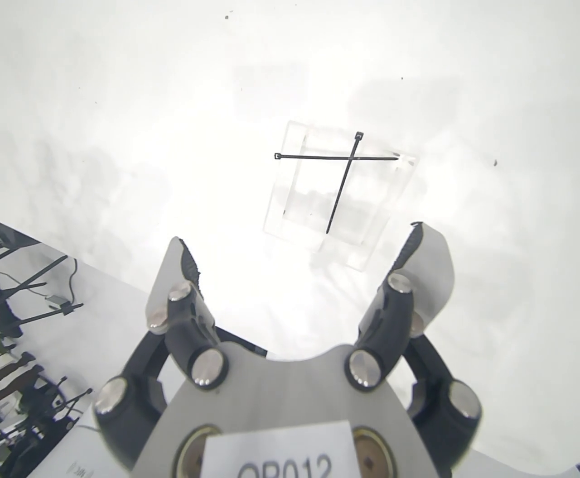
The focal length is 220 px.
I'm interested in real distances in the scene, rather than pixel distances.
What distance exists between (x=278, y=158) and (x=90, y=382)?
4268mm

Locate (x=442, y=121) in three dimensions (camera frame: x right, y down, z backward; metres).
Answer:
(0.111, -0.079, -0.152)

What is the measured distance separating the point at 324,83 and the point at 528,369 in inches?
12.32

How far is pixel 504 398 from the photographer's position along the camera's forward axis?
200 millimetres

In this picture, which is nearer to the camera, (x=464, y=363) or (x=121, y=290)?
(x=464, y=363)

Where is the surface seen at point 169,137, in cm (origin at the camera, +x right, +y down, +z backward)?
(-14.1, -10.2, -22.8)

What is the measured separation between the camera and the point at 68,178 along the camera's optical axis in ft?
0.998

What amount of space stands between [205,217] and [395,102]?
0.733 ft

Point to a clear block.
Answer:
(367,218)

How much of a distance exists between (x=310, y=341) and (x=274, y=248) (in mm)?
130

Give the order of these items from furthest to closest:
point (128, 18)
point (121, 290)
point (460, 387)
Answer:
point (121, 290) → point (128, 18) → point (460, 387)

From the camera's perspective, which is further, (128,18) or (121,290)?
(121,290)

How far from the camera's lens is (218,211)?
0.239 m

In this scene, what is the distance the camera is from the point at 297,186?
20.1cm

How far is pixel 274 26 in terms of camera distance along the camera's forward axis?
16.5cm

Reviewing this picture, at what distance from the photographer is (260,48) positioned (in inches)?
6.80

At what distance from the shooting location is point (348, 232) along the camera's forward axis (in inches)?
7.84

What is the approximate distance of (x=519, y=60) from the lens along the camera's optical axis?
0.130 m
